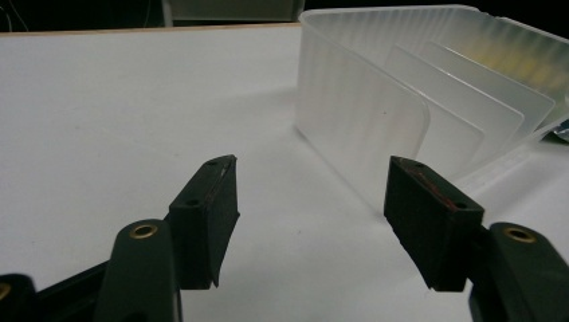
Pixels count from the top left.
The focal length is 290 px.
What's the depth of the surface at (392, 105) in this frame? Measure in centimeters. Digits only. 15
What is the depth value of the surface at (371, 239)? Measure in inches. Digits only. 7
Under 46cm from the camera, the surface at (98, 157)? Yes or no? yes
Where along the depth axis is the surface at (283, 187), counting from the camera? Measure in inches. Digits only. 8
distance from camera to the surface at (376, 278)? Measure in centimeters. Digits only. 17
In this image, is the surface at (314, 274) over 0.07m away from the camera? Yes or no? yes
